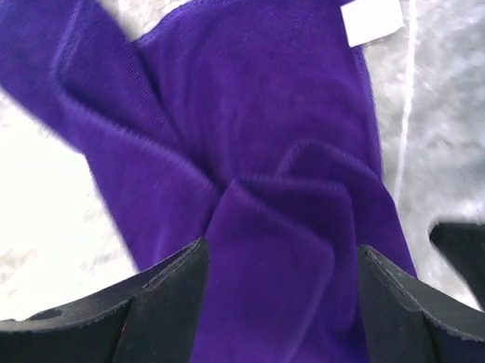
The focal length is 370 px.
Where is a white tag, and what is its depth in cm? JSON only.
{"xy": [373, 17], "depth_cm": 21.9}
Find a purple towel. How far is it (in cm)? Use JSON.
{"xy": [224, 127], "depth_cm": 22.1}
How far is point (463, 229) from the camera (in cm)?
15.7
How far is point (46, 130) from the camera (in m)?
0.20
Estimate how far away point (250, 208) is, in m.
0.19
